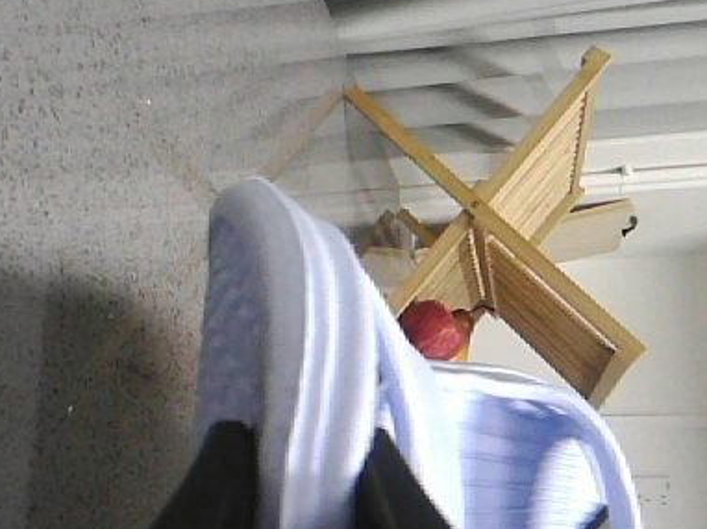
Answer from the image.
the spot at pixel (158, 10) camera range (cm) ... 44
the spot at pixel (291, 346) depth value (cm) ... 11
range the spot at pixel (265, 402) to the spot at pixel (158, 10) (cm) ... 37
